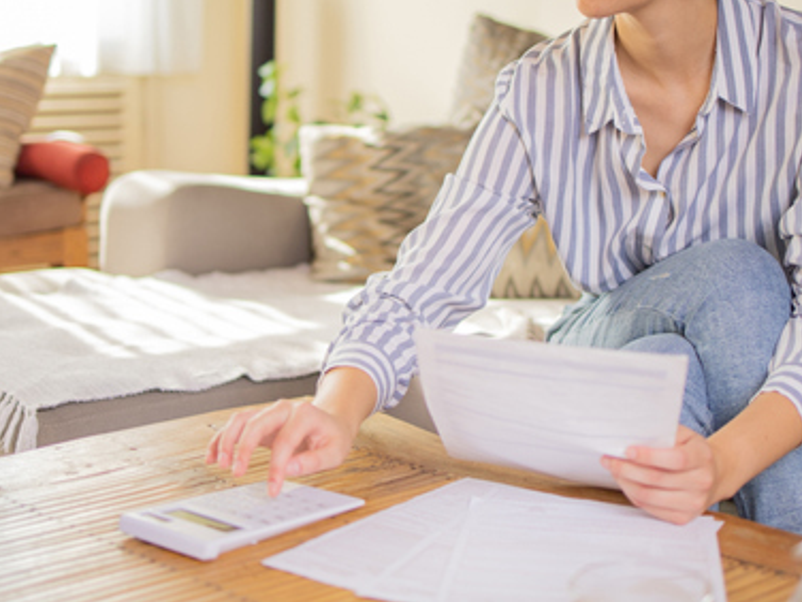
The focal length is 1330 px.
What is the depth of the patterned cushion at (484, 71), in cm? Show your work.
Edges: (506, 23), (471, 129)
Real size ≈ 23.6 cm
Apparent size = √((506 − 471)² + (129 − 23)²) = 112 px
Distance from the camera = focal length × real size ÷ apparent size = 1330 × 23.6 ÷ 112 = 280.3 cm
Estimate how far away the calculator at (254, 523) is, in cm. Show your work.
Edges: (119, 526), (362, 501)
Real size ≈ 18.2 cm
Apparent size = √((362 − 119)² + (526 − 501)²) = 244 px
Distance from the camera = focal length × real size ÷ apparent size = 1330 × 18.2 ÷ 244 = 99.2 cm
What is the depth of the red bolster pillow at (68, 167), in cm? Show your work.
Edges: (19, 150), (109, 175)
Real size ≈ 23.5 cm
Apparent size = √((109 − 19)² + (175 − 150)²) = 93 px
Distance from the camera = focal length × real size ÷ apparent size = 1330 × 23.5 ÷ 93 = 336.1 cm
